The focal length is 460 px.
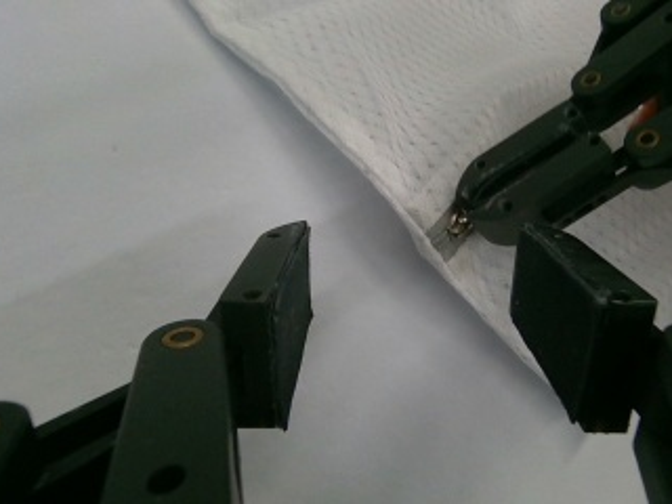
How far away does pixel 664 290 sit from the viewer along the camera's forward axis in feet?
0.586

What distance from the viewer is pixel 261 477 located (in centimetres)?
12.2

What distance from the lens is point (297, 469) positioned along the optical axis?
12.5 cm

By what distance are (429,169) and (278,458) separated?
0.354 feet

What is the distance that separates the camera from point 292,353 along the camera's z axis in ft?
0.293

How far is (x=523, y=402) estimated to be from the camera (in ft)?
0.491

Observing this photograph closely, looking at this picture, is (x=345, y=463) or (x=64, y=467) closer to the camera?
(x=64, y=467)

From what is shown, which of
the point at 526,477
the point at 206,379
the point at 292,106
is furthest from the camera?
the point at 292,106

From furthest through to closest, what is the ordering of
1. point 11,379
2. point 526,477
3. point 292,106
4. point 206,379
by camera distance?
point 292,106
point 526,477
point 11,379
point 206,379

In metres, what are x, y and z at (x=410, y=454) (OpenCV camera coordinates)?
(0.022, 0.060, 0.134)

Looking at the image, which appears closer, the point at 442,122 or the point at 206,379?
the point at 206,379

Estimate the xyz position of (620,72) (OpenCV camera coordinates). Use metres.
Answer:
(0.076, -0.048, 0.116)

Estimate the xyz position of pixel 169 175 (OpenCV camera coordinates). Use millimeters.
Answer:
(-52, -24, 147)

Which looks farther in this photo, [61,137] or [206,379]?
[61,137]

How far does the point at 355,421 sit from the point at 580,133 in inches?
4.09

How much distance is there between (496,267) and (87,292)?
0.127 metres

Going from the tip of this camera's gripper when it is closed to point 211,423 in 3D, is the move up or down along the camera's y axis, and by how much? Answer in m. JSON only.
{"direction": "down", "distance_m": 0.018}

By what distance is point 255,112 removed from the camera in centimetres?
16.4

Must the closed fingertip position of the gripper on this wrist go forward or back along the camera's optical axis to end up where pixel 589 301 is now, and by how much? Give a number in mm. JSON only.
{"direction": "back", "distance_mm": 41}

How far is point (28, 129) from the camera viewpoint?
0.141 m

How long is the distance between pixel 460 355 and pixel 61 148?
0.140 meters

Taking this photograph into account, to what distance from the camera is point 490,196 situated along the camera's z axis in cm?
12.8

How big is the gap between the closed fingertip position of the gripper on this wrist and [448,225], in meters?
0.042

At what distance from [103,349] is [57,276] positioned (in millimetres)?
24

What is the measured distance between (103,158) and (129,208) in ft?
0.061

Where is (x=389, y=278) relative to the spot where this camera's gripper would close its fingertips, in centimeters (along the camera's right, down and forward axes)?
(0.1, 0.7, 4.3)

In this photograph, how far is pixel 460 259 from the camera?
0.152 metres
